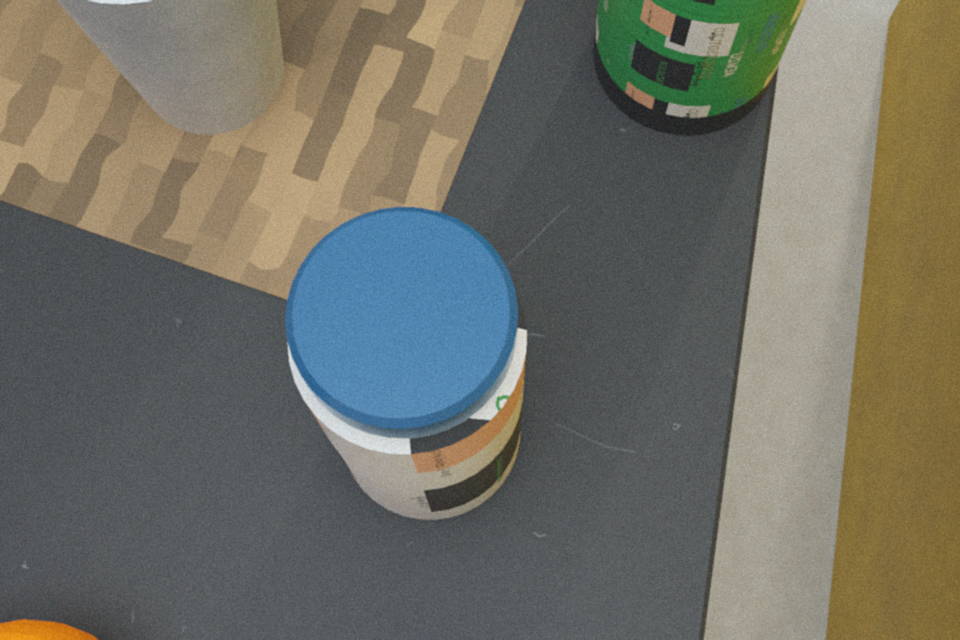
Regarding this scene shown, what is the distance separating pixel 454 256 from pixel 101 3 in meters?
0.138

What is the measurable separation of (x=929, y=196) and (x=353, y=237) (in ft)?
2.401

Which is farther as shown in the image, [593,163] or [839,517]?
[839,517]

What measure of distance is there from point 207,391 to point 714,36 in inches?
8.18

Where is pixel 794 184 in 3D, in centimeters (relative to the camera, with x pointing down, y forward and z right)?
(-12.4, 112.4, 28.8)

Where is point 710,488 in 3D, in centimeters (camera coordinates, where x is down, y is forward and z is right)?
(5.7, 41.4, 7.8)

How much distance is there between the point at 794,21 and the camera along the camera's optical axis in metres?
0.403

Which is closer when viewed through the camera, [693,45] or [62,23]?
[693,45]

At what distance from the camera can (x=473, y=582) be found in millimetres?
406

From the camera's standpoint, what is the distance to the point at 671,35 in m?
0.392

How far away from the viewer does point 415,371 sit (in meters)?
0.287

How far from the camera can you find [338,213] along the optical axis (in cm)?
44.5

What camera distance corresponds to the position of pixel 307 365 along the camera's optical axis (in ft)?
0.943

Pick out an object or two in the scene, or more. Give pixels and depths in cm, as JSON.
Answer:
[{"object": "jar", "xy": [411, 358], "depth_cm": 28.8}]

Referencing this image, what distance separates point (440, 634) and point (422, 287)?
0.155 metres

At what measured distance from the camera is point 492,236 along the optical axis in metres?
0.443

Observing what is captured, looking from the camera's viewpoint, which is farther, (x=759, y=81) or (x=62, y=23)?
(x=62, y=23)

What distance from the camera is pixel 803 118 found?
1.143 m
